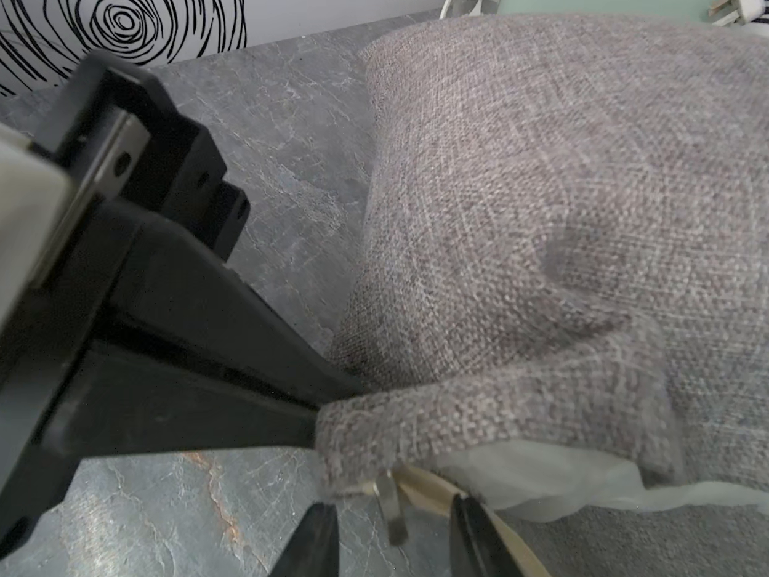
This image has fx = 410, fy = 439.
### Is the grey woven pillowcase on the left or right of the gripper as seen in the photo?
right

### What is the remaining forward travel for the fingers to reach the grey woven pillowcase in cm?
~3.6 cm

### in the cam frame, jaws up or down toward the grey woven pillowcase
up

